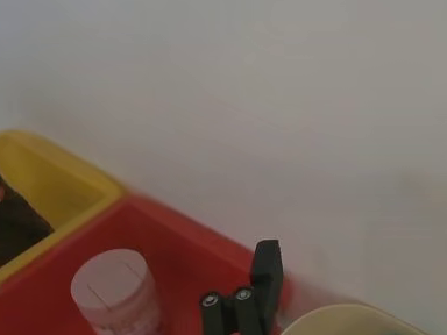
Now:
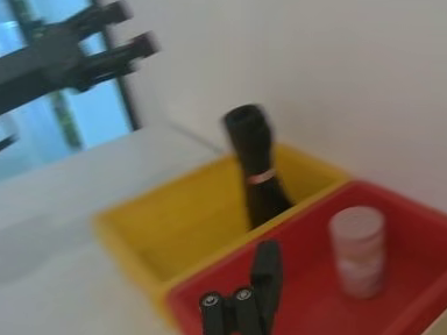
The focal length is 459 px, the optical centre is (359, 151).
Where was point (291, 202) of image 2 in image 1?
[46, 230]
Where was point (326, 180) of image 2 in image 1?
[91, 195]
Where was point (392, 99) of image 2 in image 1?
[152, 102]
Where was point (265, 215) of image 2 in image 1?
[5, 254]
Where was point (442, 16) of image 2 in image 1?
[188, 1]
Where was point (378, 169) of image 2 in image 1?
[156, 182]
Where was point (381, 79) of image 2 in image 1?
[131, 75]
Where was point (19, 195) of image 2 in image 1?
out of view
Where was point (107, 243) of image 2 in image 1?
out of view
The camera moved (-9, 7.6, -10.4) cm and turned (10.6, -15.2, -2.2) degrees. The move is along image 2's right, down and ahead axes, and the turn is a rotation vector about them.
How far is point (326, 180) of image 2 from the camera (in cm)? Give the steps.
In image 1: (91, 195)
Lens distortion: small
Without the rotation = (91, 195) rotated by (-10.6, 15.2, 2.2) degrees = (227, 267)
Shift in x = 227 − 326 = -99 px
Pixels from centre = 227 − 359 = -132 px
Depth = (focal length × move right − pixels from centre × move ahead) ÷ shift = (459 × (-9) − (-132) × (-10.4)) ÷ (-99) = (-4131 − 1372.8) ÷ (-99) = -5503.8 ÷ (-99) = 55.6 cm
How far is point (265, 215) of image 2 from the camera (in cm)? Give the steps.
In image 1: (5, 254)
Lens distortion: too large to triangulate
Depth ≈ 52.8 cm
